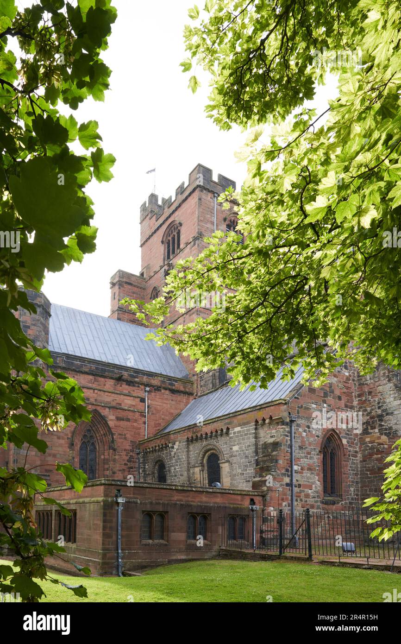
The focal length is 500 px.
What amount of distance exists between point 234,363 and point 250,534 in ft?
31.7

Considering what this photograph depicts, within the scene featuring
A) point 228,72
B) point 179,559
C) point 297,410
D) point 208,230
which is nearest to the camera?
point 228,72

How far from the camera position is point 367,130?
10.7 ft

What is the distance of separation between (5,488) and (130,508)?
11.8 metres

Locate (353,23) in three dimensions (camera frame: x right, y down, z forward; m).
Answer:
(1.64, -3.20, 5.32)

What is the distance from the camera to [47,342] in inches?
938

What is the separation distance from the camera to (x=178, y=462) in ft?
76.7

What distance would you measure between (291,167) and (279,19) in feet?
6.64

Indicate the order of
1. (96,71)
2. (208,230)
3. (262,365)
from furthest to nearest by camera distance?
1. (208,230)
2. (262,365)
3. (96,71)

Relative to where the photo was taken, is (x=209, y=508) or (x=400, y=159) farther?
(x=209, y=508)

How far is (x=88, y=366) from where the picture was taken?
25.9 metres

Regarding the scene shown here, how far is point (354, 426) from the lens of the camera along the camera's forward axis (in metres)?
20.2

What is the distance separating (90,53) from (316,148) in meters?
3.41

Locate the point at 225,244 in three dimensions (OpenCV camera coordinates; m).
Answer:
(0.38, -1.18, 7.55)

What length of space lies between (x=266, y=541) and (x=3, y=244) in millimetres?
15878

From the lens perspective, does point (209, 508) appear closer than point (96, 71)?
No

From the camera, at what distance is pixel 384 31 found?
2822mm

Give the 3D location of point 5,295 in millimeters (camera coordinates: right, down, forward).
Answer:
(-470, -63, 1196)

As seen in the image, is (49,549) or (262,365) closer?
(49,549)

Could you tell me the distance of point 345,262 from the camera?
418 cm

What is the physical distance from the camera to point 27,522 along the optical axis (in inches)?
94.5

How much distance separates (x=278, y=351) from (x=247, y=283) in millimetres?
1165

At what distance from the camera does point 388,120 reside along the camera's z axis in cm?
312
